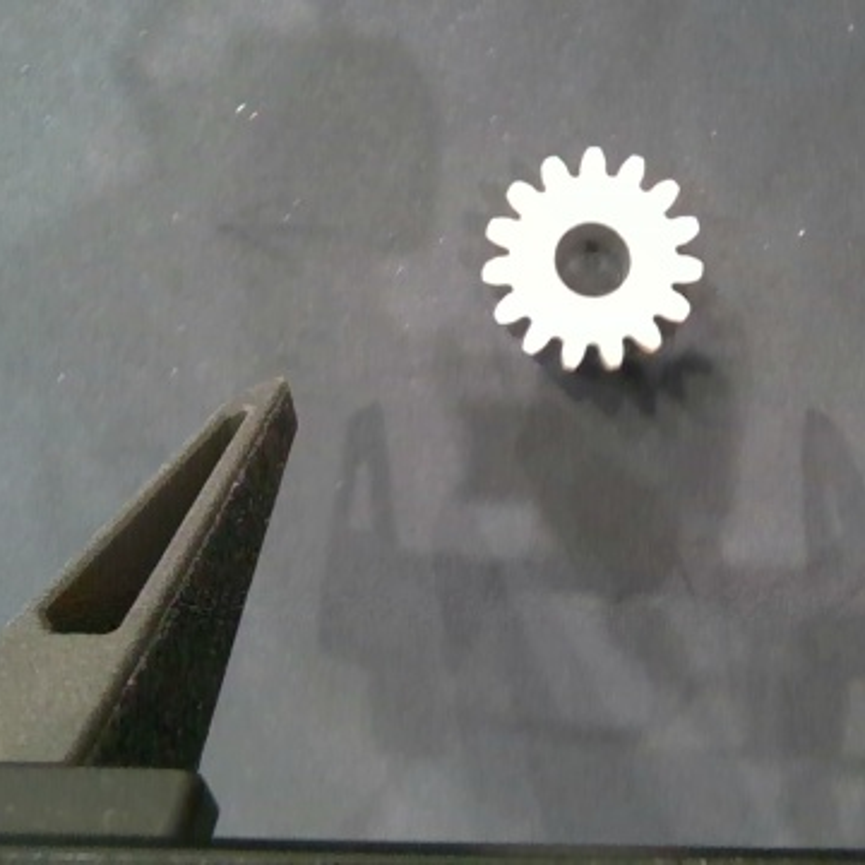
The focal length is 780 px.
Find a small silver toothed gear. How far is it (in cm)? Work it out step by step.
Location: (597, 200)
Endpoints: (529, 323), (672, 180)
Apparent size = √((672 − 529)² + (323 − 180)²) = 202 px
Actual size ≈ 3.8 cm
Depth = focal length × actual size ÷ apparent size = 780 × 3.8 ÷ 202 = 14.7 cm
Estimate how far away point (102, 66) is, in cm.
17.4
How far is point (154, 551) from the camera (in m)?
0.093
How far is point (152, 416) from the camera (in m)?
0.179
